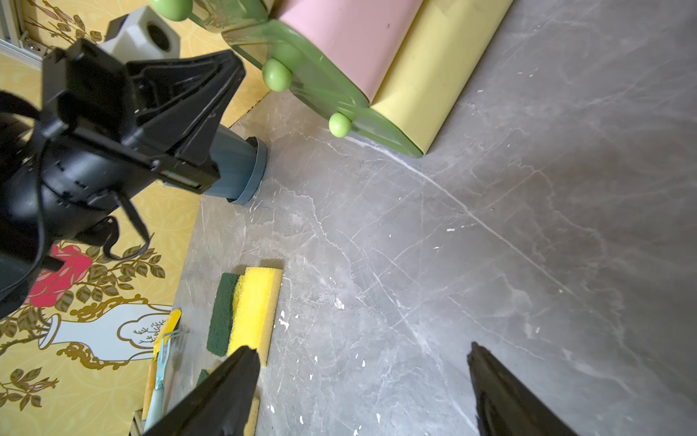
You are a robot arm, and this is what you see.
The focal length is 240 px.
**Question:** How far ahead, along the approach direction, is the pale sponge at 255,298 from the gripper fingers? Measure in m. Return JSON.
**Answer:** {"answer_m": 0.189}

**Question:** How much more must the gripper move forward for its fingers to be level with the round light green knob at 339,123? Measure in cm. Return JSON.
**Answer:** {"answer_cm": 18.8}

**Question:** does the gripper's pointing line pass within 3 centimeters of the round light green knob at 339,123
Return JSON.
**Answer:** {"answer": false}

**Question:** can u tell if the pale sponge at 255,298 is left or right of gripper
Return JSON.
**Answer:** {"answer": "left"}

